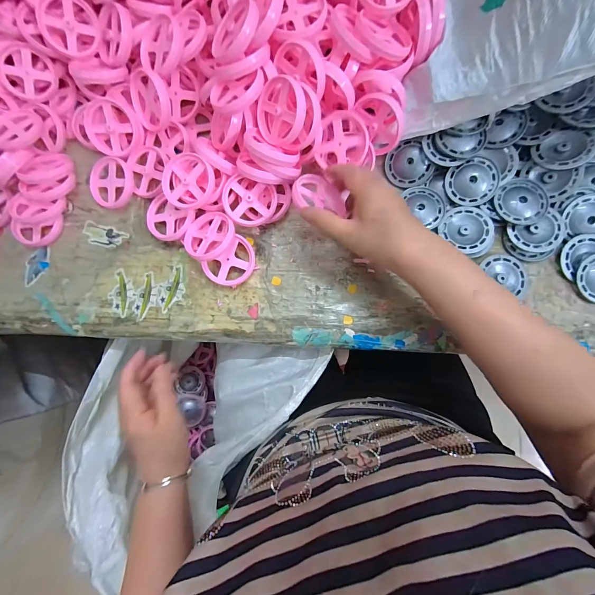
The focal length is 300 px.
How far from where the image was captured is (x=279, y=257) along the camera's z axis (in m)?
0.379

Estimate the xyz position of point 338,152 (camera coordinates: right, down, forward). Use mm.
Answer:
(49, -173, 356)

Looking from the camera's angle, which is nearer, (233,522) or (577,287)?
(233,522)

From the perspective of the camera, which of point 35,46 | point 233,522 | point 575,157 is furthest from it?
point 35,46

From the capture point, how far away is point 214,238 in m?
0.361

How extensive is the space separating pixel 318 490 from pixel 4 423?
1.620 ft

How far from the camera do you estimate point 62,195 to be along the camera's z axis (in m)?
0.405

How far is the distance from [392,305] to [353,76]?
0.259m

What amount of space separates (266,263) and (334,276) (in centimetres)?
8.8

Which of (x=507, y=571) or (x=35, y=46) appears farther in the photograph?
(x=35, y=46)

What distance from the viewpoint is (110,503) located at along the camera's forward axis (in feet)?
1.204

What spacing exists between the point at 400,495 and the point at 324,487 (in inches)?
2.16

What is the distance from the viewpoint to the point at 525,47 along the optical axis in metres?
0.293

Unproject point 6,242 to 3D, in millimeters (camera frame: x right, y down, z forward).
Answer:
(-404, -76, 415)

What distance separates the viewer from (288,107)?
0.315m

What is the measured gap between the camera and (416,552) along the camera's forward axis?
176 mm

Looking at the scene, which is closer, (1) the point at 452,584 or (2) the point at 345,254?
(1) the point at 452,584

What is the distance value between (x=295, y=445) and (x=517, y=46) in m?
0.458

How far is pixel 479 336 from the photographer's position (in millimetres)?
255

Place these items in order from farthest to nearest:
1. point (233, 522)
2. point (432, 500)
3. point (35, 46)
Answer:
point (35, 46) > point (233, 522) > point (432, 500)

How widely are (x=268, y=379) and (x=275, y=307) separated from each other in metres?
0.102

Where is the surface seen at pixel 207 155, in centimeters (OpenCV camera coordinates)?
(-10.6, -16.6, 35.0)

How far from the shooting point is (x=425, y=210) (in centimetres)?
36.1
